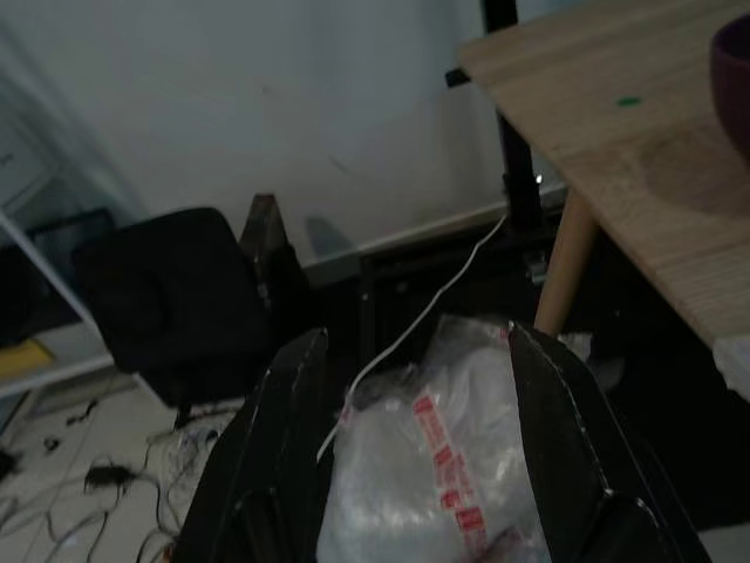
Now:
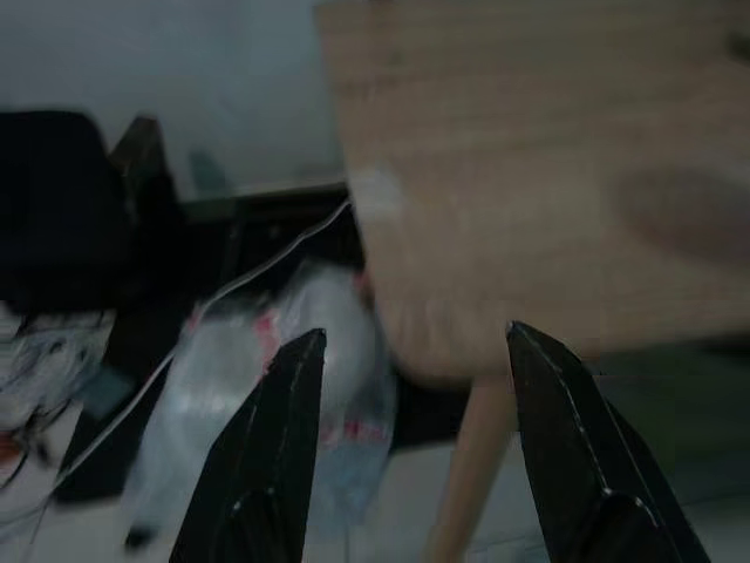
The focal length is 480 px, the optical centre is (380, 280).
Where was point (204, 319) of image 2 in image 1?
[358, 405]
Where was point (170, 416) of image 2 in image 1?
[346, 532]
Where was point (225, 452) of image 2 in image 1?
on the gripper
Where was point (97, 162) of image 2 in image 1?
[229, 253]
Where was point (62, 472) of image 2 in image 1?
out of view
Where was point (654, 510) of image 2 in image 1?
on the gripper
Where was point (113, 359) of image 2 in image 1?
hidden
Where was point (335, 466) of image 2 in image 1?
out of view
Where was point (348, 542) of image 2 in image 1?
out of view
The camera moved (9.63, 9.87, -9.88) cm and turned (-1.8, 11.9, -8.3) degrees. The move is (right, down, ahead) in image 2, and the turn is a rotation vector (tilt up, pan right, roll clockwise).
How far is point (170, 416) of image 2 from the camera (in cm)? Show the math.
Same point in image 1: (346, 532)
Lens distortion: small
With the camera's turn undone = (346, 532) rotated by (1.8, -11.9, 8.3) degrees = (208, 509)
Disparity in y = 509 - 416 = 93 px
Pixels from centre = 509 - 280 = 229 px
Depth = (focal length · move down - pixels from centre · move ahead) / disparity = (480 · 9.87 - 229 · (-9.88)) / 93 = (4737.6 - (-2262.52)) / 93 = 7000.12 / 93 = 75.3 cm
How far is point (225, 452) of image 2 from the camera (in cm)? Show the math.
Same point in image 1: it moves with the camera, so can't triangulate
Depth ≈ 7.5 cm
